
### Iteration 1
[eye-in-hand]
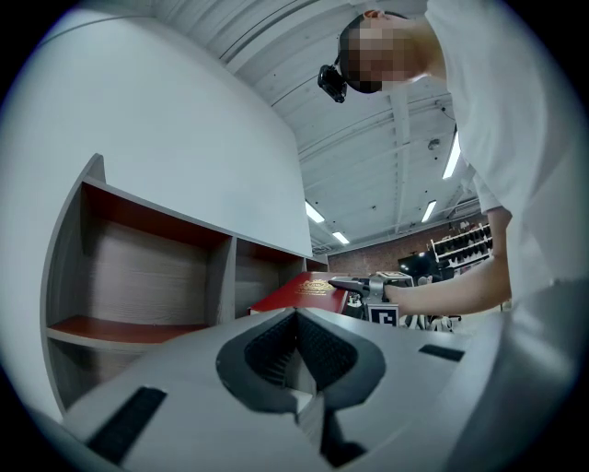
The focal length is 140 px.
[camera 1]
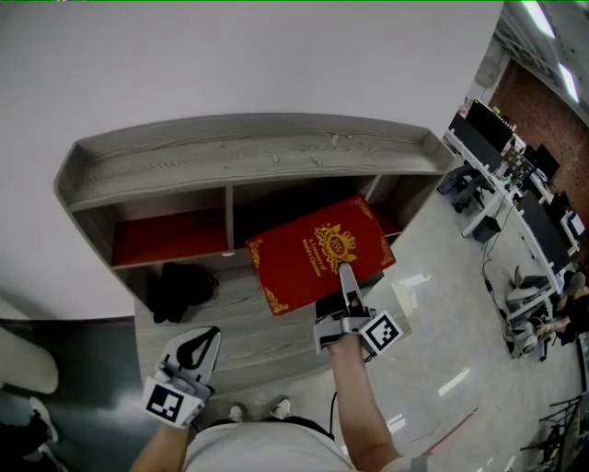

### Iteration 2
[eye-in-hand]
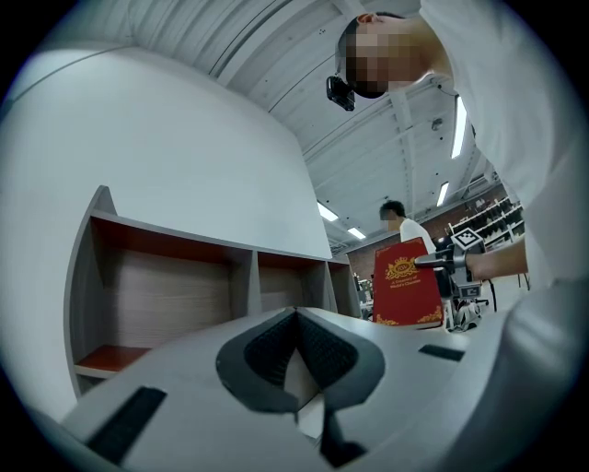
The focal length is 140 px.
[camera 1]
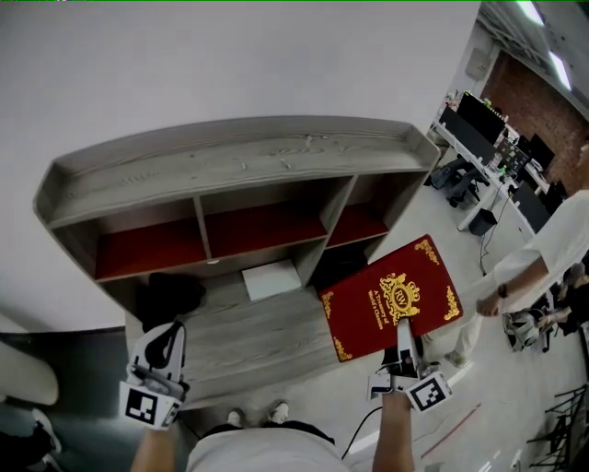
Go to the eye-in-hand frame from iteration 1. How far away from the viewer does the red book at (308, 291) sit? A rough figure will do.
I'd say 32 cm.
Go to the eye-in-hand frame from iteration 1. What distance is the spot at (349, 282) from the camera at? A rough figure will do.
29 cm.
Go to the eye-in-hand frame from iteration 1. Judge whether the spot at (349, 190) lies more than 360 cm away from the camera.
no
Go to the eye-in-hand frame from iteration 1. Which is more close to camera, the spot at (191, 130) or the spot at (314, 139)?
The spot at (191, 130) is closest.
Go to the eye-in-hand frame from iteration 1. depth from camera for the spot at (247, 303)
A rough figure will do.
I'd estimate 42 cm.
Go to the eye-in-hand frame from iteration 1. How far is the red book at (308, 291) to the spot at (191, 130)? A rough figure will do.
approx 70 cm
